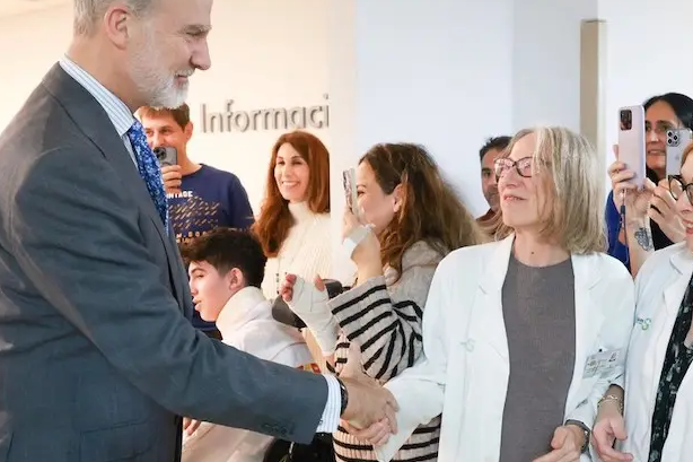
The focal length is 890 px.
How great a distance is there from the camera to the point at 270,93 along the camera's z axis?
17.4 ft

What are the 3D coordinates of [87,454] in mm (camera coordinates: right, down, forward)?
(-380, 330, 1313)

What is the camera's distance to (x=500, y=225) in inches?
120

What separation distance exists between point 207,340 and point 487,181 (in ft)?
7.82

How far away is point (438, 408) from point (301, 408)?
22.9 inches

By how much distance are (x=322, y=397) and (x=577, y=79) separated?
10.3 feet

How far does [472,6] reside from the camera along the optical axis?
4049 millimetres

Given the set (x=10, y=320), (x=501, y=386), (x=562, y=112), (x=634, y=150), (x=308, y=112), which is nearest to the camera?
(x=10, y=320)

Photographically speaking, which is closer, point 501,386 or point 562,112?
point 501,386

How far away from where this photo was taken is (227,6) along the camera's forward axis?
17.8 ft

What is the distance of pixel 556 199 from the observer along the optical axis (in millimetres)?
1869

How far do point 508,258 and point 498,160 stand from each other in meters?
0.22

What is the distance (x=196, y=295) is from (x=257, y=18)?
2978 millimetres

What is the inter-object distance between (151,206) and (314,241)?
210 cm

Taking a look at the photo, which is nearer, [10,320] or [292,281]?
[10,320]

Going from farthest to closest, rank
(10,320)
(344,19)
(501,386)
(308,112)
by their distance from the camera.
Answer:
(308,112) → (344,19) → (501,386) → (10,320)

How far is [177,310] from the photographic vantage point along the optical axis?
1.35 m

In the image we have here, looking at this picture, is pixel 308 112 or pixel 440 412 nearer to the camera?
pixel 440 412

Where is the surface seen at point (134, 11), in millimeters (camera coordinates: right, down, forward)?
(-317, -327, 1404)

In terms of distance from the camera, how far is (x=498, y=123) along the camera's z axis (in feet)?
14.2

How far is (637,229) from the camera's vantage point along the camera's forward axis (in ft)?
7.75

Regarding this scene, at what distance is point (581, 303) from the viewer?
1.85 m

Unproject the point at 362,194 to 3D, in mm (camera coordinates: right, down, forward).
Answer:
(44, -89, 2284)
